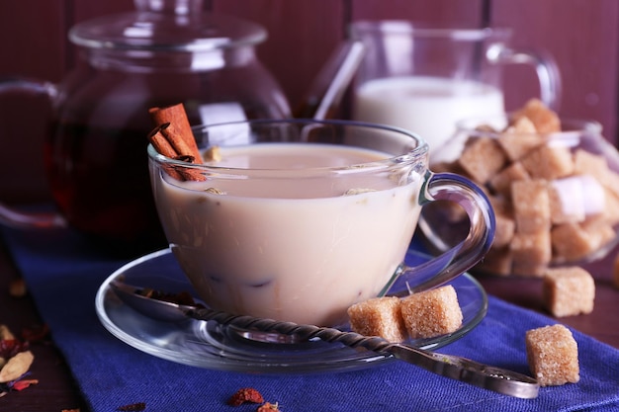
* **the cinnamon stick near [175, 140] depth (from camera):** 467 millimeters
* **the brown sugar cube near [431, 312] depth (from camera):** 443 millimeters
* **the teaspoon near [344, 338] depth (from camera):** 433 millimeters
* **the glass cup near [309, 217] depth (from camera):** 440 millimeters
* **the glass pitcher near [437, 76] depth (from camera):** 670 millimeters
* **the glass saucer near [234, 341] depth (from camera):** 466 millimeters
